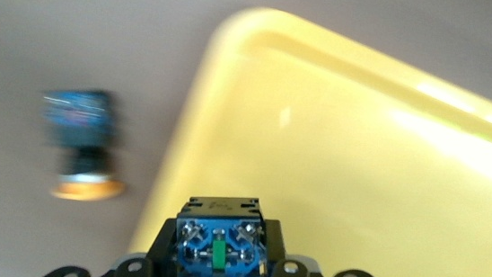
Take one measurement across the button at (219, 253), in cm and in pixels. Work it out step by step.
True span ≈ 1.2 cm
Edges: (219, 239), (219, 270)
Apparent span = 270 - 239 = 31 px
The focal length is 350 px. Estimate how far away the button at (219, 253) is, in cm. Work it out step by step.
Distance from the camera = focal length · true span / apparent span = 350 · 1.2 / 31 = 13.5 cm
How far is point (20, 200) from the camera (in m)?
0.28
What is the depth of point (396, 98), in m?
0.27
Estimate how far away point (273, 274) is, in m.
0.11
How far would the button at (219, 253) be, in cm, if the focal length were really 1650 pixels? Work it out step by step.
Distance from the camera = focal length · true span / apparent span = 1650 · 1.2 / 31 = 63.9 cm
